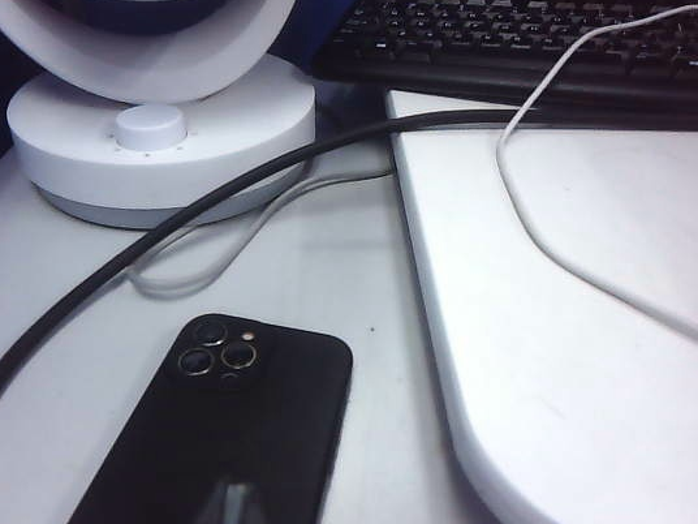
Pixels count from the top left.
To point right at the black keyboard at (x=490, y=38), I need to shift 0.14 metres right and 0.01 metres up.
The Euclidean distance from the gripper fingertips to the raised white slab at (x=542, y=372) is 0.14 metres.
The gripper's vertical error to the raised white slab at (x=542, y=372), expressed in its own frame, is 0.05 metres down.
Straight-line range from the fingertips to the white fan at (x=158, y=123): 0.28 metres.
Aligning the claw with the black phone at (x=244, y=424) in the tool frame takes 0.01 metres left and 0.09 metres down.
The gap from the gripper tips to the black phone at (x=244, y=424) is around 0.13 metres.
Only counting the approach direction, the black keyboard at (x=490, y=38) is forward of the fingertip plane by 0.35 metres.
